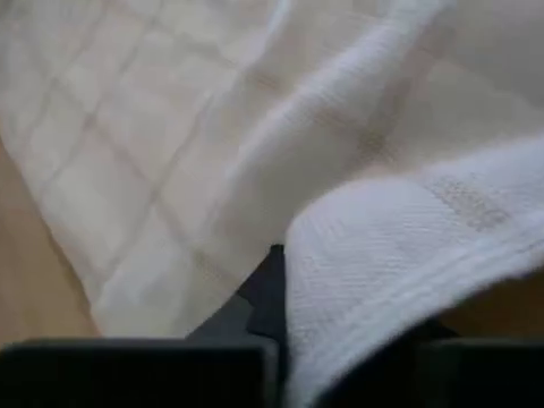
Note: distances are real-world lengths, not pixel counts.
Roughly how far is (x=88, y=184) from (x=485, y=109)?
20.1 cm

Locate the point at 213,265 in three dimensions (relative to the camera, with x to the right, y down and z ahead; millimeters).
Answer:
(-23, 24, 144)

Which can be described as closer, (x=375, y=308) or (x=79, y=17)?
(x=375, y=308)

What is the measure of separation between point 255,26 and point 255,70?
24mm

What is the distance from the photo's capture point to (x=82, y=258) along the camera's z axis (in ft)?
0.651

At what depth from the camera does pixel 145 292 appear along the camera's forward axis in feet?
0.534

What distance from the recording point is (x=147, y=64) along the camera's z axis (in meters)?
0.208

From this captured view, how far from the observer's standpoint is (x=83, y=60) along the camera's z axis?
253 mm

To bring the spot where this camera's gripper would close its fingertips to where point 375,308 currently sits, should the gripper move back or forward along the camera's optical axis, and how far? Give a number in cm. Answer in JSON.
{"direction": "back", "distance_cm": 4.1}

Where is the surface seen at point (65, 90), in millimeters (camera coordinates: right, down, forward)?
(-146, -80, 259)

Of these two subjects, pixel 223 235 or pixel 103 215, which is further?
pixel 103 215

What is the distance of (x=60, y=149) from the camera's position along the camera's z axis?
24.4 centimetres

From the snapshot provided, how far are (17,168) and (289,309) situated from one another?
0.942 ft

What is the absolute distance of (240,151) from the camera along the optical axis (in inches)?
5.89

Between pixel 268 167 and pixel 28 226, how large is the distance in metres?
0.199

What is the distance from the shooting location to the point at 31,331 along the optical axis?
215mm

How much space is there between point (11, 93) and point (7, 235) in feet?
0.429

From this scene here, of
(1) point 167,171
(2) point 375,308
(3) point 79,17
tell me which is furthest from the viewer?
(3) point 79,17

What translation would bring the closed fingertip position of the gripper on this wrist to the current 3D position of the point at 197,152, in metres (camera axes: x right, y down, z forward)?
(-0.045, -0.042, 0.058)

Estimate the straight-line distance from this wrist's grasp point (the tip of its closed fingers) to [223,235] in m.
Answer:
0.047

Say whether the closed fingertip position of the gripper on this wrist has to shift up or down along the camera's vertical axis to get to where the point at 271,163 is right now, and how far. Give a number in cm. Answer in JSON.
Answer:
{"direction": "up", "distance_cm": 3.4}

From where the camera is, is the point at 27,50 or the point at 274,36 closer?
the point at 274,36

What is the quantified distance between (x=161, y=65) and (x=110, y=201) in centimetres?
7.9

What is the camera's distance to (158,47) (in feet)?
0.677

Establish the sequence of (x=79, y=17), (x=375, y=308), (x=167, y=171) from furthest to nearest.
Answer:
(x=79, y=17) → (x=167, y=171) → (x=375, y=308)

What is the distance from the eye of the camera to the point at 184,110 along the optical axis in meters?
0.180

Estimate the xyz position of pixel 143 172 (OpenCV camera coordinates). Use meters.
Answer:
(-0.065, -0.016, 0.187)
